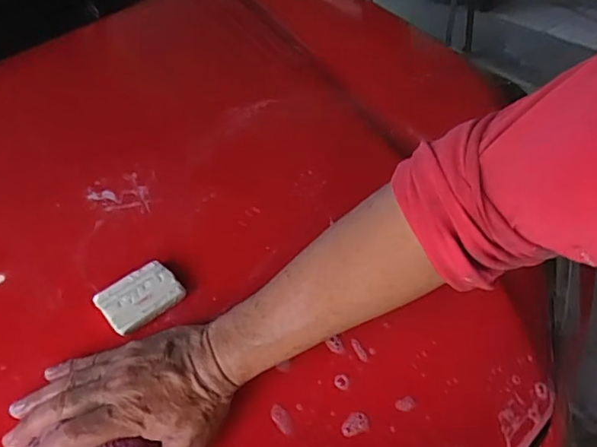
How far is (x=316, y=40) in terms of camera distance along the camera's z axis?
1263mm

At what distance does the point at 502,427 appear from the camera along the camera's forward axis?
516 mm

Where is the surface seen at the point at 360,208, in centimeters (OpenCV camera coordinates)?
(4.3, -1.0, 37.5)

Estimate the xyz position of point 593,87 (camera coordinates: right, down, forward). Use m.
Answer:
(0.147, -0.068, 0.272)

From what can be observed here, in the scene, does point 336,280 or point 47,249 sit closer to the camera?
point 336,280

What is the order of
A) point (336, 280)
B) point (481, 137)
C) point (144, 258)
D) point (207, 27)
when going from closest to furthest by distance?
point (481, 137)
point (336, 280)
point (144, 258)
point (207, 27)

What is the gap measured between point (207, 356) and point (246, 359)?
0.035m

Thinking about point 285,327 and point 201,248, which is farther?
point 201,248

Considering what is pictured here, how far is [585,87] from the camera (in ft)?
0.904

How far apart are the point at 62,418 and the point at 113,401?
4.0 centimetres

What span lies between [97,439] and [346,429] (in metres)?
0.200

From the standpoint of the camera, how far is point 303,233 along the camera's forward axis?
575mm

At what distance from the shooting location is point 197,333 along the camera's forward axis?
1.492 ft

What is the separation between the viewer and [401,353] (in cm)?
50.9

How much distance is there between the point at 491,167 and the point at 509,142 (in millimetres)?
16

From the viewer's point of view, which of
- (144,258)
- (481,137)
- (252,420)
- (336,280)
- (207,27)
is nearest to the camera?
(481,137)

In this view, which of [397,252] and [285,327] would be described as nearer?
[397,252]

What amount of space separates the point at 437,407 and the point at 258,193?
28.8cm

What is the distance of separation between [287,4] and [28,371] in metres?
0.893

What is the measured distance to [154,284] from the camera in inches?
20.02

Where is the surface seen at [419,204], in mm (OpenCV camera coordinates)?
(72, -11, 324)

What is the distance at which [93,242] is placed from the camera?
21.59 inches

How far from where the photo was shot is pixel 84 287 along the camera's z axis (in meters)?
0.518
